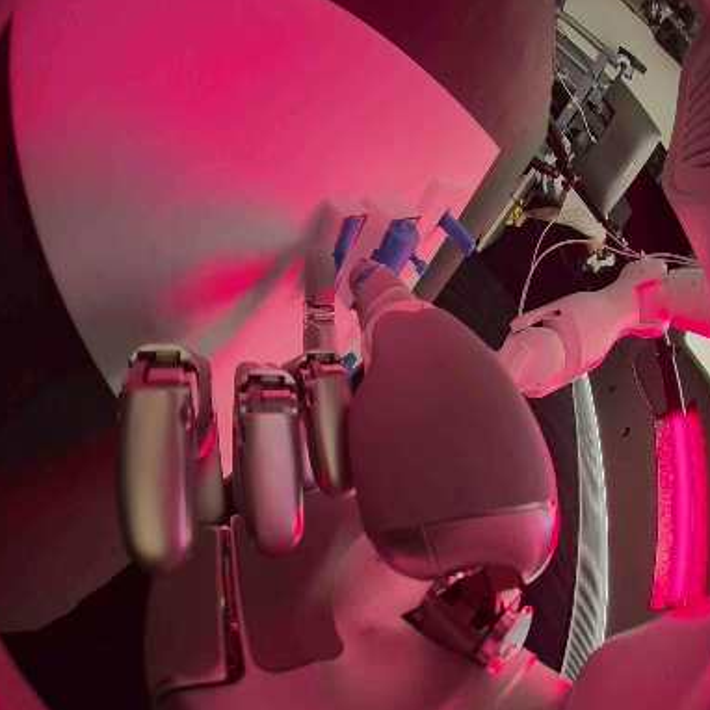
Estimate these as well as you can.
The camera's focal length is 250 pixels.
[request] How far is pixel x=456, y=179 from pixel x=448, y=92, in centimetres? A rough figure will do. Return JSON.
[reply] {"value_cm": 11}
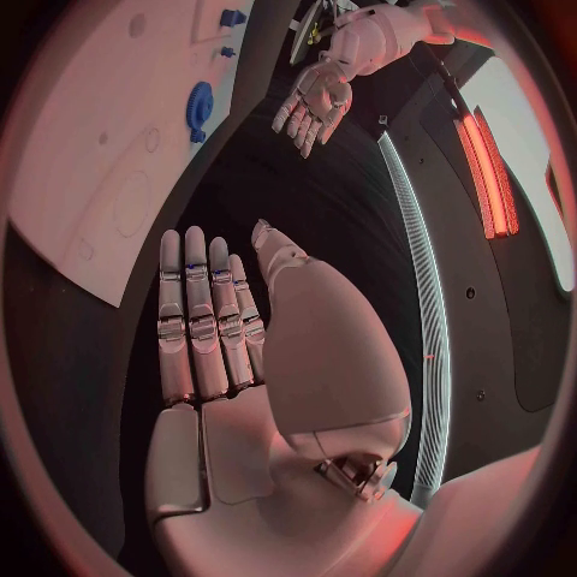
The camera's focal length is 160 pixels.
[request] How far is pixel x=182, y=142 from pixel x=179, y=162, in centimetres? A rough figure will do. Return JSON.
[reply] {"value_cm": 3}
